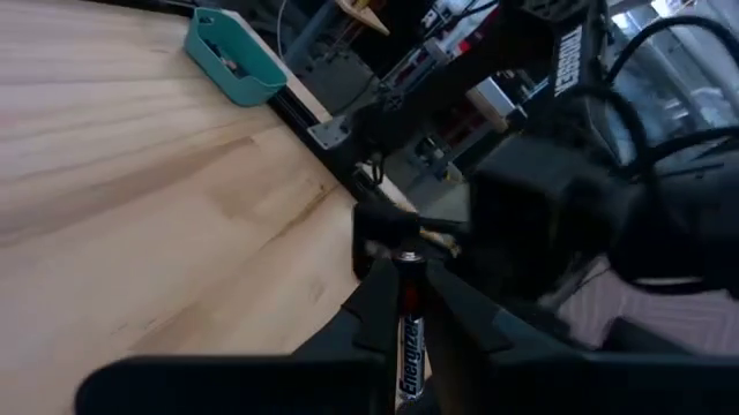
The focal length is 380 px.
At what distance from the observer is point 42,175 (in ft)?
1.01

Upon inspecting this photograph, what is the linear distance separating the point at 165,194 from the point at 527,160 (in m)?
0.35

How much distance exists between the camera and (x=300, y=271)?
460mm

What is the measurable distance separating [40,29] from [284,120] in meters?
0.33

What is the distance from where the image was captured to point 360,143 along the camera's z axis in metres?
0.66

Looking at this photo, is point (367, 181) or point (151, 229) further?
point (367, 181)

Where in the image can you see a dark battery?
(407, 334)

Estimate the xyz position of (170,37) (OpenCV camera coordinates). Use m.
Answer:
(-0.307, -0.265, 0.563)

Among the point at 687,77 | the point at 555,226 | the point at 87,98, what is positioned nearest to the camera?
the point at 555,226

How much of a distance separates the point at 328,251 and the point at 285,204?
88mm

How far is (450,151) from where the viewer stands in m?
3.51

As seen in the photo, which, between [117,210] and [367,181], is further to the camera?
[367,181]

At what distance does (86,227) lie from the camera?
307 millimetres

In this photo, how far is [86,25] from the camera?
449 mm

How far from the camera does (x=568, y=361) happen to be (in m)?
0.04

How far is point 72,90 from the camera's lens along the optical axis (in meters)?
0.38

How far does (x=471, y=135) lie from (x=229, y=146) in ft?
10.40

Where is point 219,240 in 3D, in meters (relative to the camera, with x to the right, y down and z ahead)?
(-0.163, 0.031, 0.400)
